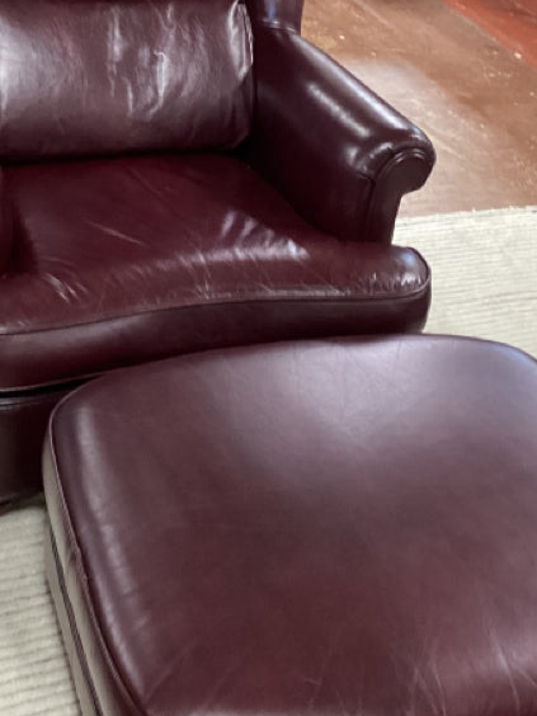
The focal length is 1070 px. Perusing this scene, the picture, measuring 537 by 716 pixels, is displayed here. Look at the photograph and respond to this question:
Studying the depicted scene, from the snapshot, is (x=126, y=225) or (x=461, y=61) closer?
(x=126, y=225)

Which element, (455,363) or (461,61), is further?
(461,61)

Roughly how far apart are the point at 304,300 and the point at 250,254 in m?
0.11

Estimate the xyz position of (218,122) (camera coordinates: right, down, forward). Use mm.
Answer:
(-88, -422, 1882)

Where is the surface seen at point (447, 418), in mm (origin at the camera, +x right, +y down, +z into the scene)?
(228, 75, 1386)

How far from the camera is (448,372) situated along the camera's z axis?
4.81 feet

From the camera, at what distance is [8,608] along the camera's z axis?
155 cm

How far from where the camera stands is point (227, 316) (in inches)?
61.9

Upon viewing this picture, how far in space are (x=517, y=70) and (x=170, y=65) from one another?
5.85 ft

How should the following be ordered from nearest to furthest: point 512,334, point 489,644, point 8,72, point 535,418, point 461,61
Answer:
point 489,644 < point 535,418 < point 8,72 < point 512,334 < point 461,61

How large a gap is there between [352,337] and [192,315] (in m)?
0.23

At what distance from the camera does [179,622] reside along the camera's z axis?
1.11 metres

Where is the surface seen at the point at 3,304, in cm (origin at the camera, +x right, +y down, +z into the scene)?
(-36, -7, 144)

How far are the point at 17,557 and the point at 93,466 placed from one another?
0.43 metres

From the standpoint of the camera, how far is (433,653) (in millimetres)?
1125

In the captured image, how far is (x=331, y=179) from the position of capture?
170 cm

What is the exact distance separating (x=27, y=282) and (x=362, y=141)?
1.88 feet

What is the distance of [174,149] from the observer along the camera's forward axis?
189 centimetres

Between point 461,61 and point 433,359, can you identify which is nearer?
point 433,359

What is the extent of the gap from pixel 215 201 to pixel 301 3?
49 centimetres

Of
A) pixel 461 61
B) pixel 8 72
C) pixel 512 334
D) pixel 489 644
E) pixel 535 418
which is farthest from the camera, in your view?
pixel 461 61

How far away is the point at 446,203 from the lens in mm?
2623

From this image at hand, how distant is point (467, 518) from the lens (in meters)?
1.26
